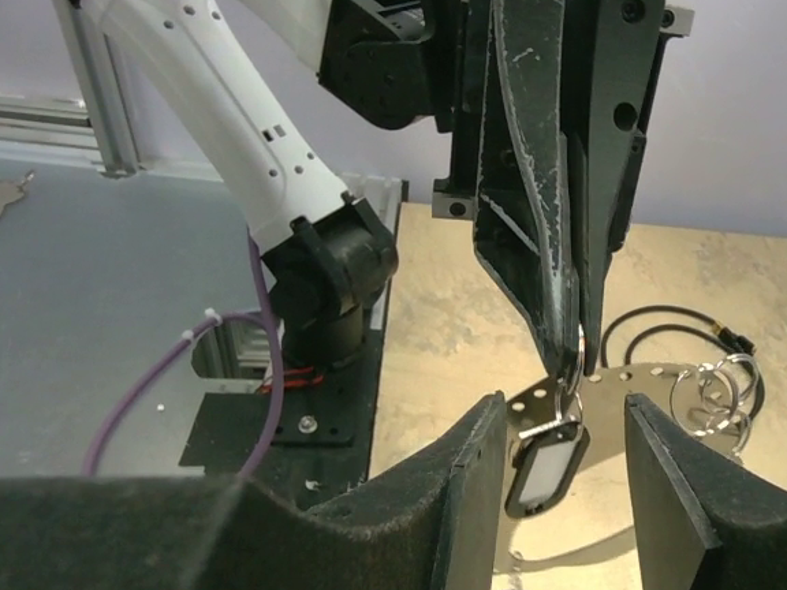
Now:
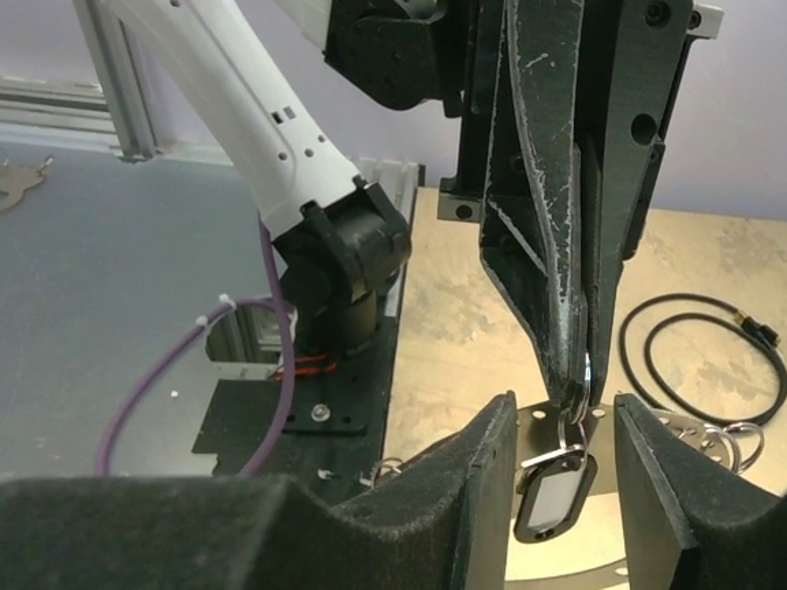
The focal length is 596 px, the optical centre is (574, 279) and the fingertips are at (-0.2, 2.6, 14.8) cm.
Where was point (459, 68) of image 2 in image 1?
[449, 75]
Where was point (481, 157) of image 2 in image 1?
[472, 154]
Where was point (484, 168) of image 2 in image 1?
[476, 164]
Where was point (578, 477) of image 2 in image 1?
[571, 448]
